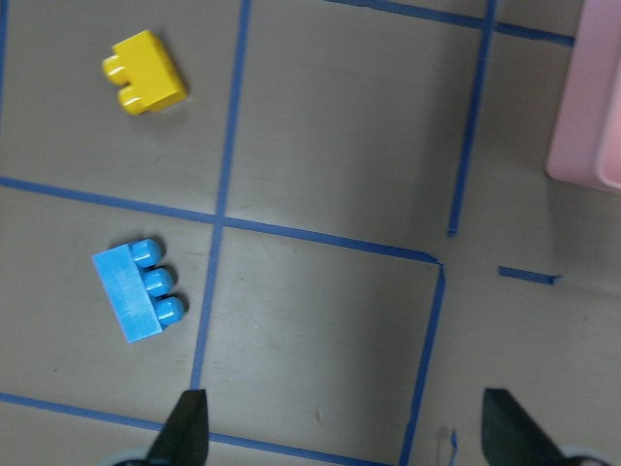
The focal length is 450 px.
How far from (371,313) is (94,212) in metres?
0.309

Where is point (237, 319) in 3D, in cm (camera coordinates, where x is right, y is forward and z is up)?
(-8.1, 48.1, -9.1)

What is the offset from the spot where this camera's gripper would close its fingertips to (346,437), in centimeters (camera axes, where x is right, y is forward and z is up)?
(2.5, 33.5, -16.6)

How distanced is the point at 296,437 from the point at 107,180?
1.122ft

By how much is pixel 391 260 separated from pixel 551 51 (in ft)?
0.868

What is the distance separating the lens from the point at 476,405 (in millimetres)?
492

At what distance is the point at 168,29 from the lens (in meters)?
0.448

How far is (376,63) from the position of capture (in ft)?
1.479

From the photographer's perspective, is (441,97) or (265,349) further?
(265,349)

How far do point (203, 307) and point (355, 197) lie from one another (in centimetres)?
19.9

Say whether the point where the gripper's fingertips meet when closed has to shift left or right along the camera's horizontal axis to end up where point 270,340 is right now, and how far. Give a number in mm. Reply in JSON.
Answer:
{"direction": "left", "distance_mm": 58}

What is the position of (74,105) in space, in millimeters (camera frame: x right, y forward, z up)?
(-242, 456, 131)

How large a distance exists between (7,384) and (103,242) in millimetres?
194

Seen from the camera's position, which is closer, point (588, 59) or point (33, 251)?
point (588, 59)

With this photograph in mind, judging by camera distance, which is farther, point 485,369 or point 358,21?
point 485,369

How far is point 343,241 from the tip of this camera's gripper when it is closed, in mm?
316

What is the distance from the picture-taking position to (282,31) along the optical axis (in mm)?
447

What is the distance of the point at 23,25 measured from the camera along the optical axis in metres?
0.447

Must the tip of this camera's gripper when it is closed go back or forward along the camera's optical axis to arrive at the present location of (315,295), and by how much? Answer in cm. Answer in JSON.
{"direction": "forward", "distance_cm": 31.7}

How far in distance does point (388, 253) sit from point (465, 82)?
190mm

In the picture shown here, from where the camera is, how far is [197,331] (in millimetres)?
483

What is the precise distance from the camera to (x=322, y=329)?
0.482 metres

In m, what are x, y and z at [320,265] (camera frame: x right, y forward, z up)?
(0.008, 0.474, -0.032)

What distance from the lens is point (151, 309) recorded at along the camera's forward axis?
0.449m

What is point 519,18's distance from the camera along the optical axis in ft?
1.468
